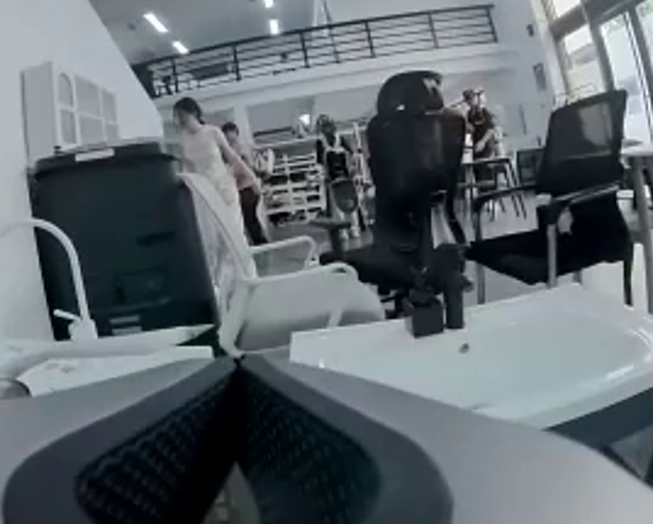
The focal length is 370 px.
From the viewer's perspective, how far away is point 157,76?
214.49 inches

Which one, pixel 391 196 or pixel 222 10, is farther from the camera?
pixel 222 10

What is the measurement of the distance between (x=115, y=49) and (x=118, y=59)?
0.400ft

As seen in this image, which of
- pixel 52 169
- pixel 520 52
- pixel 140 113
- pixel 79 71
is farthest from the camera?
pixel 520 52

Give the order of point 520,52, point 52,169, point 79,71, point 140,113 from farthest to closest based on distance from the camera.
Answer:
point 520,52
point 140,113
point 79,71
point 52,169

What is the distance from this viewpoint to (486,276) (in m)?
1.81

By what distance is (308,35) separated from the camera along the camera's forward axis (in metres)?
5.51

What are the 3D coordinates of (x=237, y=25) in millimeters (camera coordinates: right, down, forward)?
(-1445, -4172, 5489)

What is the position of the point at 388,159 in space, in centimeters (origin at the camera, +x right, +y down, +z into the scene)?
(22.5, -34.9, 126.7)

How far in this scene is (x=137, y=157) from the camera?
3.321 ft

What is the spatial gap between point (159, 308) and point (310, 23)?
20.432 feet

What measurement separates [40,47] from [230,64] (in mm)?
4270

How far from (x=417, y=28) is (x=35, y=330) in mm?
6615

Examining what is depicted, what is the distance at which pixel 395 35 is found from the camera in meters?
5.47

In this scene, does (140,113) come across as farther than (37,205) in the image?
Yes

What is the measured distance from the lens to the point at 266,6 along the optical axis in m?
5.30

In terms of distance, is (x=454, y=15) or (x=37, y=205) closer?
(x=37, y=205)

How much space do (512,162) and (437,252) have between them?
4150 mm

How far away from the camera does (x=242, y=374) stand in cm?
10.5

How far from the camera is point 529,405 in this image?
51.4cm

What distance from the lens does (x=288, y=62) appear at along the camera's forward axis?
18.661ft

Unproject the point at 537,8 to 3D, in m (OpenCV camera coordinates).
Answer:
(3.358, -3.500, 4.497)

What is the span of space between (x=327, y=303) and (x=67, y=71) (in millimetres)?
2472
